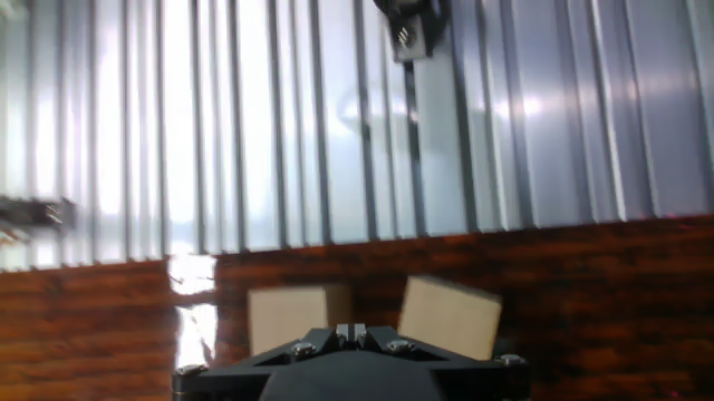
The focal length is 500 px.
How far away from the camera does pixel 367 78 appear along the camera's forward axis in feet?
1.376

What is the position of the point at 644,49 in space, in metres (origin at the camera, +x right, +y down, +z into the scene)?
(0.202, -0.104, 0.360)

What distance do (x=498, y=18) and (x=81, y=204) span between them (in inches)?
16.42

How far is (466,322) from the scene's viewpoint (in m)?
0.318

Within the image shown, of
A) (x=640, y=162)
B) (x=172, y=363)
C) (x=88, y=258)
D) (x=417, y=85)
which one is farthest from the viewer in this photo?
(x=88, y=258)

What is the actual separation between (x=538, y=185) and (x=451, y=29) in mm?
142

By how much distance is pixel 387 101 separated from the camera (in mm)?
414

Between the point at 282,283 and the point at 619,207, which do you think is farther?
the point at 282,283

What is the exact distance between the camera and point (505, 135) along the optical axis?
15.05 inches

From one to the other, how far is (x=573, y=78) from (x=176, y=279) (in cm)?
36.8

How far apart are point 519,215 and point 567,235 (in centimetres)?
3.5

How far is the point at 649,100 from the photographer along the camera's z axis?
0.356 metres

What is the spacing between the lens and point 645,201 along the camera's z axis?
1.146 ft

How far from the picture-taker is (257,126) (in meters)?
0.445

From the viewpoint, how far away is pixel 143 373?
0.454m

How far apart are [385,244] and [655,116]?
21.3cm

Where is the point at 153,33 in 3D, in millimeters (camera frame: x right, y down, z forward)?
(-199, -156, 487)

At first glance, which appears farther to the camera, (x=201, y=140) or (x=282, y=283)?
(x=201, y=140)

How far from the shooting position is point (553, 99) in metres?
0.375

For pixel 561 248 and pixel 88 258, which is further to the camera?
pixel 88 258

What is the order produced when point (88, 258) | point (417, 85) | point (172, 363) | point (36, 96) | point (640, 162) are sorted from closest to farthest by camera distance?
point (640, 162)
point (417, 85)
point (172, 363)
point (88, 258)
point (36, 96)

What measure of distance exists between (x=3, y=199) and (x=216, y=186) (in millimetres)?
202

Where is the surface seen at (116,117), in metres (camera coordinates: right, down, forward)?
(-0.236, -0.076, 0.490)
